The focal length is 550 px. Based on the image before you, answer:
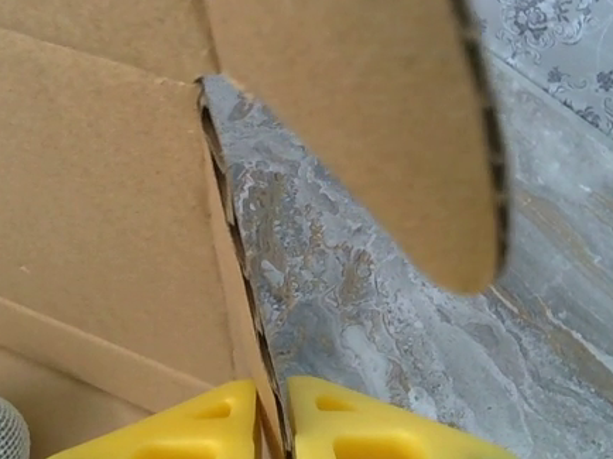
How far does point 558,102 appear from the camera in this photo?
1.147 ft

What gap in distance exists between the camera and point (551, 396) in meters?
0.261

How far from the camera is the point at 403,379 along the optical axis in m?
0.261

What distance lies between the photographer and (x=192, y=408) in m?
0.081

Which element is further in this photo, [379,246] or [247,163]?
[247,163]

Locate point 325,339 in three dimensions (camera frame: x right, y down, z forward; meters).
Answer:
(0.009, 0.052, 0.268)

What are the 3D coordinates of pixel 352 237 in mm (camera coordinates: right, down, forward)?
(24, 4, 296)

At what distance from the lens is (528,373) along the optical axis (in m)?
0.266

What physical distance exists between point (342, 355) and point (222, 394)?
0.186 meters

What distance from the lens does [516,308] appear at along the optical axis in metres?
0.281

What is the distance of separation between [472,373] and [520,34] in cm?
22.8

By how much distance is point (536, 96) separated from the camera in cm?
35.0

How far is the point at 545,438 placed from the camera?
0.252 m

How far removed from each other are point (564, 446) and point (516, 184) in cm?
13.7

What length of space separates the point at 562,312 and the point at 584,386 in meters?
0.035

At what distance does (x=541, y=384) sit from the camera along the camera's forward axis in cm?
26.3

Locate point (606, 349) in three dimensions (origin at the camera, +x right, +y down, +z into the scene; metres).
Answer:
(0.141, 0.056, 0.273)

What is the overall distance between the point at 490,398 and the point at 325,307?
85mm

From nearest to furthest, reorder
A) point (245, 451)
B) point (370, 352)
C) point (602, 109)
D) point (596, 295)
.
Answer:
point (245, 451) < point (370, 352) < point (596, 295) < point (602, 109)

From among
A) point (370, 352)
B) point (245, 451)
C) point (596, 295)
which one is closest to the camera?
point (245, 451)

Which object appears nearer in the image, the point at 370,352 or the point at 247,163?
the point at 370,352

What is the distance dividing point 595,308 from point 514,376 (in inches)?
2.27

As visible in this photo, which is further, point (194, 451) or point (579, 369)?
point (579, 369)
